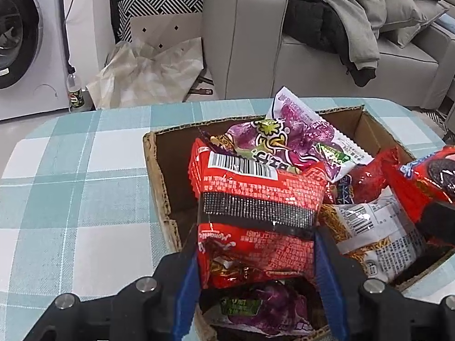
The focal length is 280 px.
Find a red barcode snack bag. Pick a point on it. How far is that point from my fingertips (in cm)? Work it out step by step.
Where the fingertips would meet: pixel (260, 232), depth ≈ 13.1 cm
Red barcode snack bag: pixel (257, 213), depth ≈ 12.2 cm
Forward = object depth - fingertip depth = 12.2 - 13.1 = -0.9 cm
Right of the fingertips ≈ -0.1 cm
Down from the fingertips ≈ -1.1 cm
Straight-line distance = sqrt(forward^2 + right^2 + down^2) = sqrt((-0.9)^2 + (-0.1)^2 + (-1.1)^2) = 1.4 cm
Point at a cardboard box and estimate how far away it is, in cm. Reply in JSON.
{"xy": [167, 149], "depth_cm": 23.9}
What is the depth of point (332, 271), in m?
0.088
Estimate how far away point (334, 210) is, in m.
0.229
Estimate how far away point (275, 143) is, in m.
0.218
